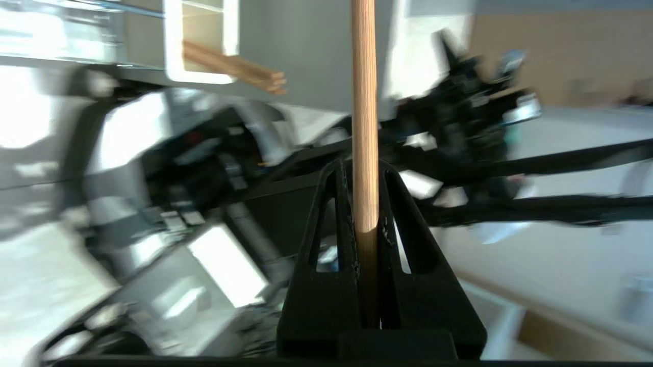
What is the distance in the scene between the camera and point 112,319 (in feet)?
1.373

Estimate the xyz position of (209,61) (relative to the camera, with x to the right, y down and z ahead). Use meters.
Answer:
(-0.142, -0.153, 0.401)

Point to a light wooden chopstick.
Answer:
(363, 101)

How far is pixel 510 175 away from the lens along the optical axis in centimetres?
40.5

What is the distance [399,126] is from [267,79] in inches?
7.83

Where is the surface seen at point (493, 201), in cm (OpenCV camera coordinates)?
(20.4, 1.6, 40.3)

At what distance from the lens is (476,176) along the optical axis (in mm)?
415

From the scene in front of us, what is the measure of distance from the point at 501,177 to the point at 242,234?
37.8 centimetres

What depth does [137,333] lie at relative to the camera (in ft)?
1.410

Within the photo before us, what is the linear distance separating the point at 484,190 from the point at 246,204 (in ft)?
1.125

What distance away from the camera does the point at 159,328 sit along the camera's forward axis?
44.6 centimetres

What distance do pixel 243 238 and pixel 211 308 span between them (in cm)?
11.2

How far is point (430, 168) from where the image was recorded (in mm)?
425

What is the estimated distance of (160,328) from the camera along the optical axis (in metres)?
0.447

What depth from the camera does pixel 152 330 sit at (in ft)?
1.444
